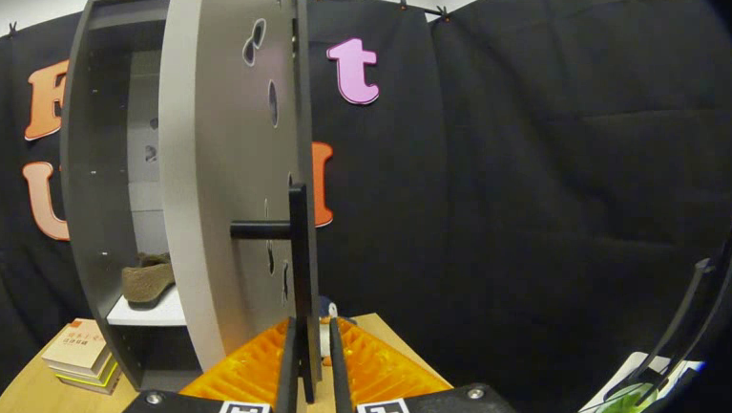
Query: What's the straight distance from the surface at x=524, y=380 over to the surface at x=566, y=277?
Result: 465 mm.
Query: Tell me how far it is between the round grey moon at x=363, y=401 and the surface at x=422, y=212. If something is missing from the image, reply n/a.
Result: n/a
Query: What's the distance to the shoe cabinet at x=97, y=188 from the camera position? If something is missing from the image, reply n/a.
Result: 373 mm.
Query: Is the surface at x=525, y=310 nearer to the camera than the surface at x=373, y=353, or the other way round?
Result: The surface at x=373, y=353.
